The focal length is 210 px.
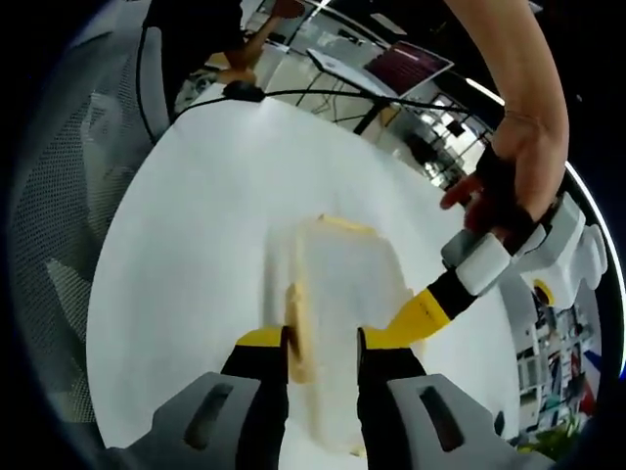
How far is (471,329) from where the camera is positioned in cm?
35.8

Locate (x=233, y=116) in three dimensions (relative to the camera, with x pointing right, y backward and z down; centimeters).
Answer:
(-16.4, -30.8, -22.7)

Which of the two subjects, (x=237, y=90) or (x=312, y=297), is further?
(x=237, y=90)

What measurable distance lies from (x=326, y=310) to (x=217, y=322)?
0.110 metres

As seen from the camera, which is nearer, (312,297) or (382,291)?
(312,297)

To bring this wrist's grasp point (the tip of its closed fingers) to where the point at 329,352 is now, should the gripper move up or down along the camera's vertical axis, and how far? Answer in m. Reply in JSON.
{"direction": "down", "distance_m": 0.057}

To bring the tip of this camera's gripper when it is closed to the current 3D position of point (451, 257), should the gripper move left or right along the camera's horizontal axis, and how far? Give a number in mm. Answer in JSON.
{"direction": "right", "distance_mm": 65}

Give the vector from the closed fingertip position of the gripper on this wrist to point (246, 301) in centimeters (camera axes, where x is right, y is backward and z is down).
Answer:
(-7.8, -4.4, 0.0)

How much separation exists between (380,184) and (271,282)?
35.2 centimetres

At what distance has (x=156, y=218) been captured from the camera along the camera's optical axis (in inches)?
6.17

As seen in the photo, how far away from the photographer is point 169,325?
12.2 centimetres

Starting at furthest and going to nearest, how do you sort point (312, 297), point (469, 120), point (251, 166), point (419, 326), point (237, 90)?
point (469, 120) > point (237, 90) > point (251, 166) > point (312, 297) > point (419, 326)

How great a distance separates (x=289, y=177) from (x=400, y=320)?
24.9 centimetres

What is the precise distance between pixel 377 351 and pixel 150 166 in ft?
0.938

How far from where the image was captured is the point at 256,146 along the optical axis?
293mm

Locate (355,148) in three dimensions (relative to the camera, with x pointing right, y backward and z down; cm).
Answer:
(8.6, -49.1, -23.2)

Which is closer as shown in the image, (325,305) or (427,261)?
(325,305)

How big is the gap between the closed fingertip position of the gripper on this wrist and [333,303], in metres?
0.091

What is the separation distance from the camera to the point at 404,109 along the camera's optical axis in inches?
156.91

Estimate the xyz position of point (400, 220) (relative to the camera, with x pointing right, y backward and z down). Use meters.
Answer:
(0.160, -0.401, -0.037)

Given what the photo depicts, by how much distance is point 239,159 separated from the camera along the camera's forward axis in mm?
258

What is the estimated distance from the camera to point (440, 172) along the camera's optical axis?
4.066 m

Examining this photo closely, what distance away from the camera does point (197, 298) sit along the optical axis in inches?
5.82

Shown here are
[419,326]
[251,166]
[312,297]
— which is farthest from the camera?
[251,166]

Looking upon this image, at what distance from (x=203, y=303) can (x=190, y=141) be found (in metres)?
0.226

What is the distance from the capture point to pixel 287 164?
306 millimetres

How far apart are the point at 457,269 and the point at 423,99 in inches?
235.73
